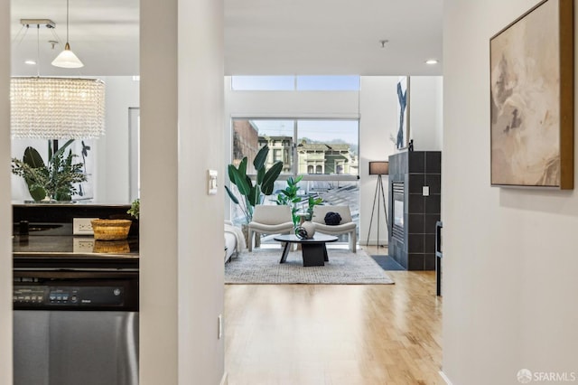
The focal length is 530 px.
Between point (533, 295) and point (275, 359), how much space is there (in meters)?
2.00

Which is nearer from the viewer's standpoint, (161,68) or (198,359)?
(161,68)

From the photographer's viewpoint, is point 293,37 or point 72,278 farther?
point 293,37

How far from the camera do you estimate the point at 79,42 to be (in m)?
5.01

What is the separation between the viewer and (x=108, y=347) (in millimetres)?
1923

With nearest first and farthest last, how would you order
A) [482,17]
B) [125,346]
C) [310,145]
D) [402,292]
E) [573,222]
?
[573,222] → [125,346] → [482,17] → [402,292] → [310,145]

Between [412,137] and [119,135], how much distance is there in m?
4.84

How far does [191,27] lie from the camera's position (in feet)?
6.67

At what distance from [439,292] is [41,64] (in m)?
4.87

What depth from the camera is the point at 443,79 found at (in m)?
2.98

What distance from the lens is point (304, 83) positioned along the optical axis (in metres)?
9.74

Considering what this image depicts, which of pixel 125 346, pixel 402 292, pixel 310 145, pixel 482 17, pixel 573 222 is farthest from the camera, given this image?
pixel 310 145

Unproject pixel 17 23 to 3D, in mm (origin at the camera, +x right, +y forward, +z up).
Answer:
(-2247, 4406, 1402)

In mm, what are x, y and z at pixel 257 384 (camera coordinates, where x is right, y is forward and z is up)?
(-178, 3033, -1094)

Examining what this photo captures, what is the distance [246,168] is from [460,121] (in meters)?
6.71

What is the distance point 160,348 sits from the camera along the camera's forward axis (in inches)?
72.1

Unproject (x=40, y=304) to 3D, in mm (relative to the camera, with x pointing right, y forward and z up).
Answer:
(-901, 1927, -404)

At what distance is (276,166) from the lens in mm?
9133

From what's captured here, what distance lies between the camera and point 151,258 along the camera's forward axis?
5.98 feet

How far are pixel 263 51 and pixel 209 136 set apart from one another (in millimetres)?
2952

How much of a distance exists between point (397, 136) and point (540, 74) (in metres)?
7.57

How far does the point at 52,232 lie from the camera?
2.70 metres

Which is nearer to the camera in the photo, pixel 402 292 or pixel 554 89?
pixel 554 89
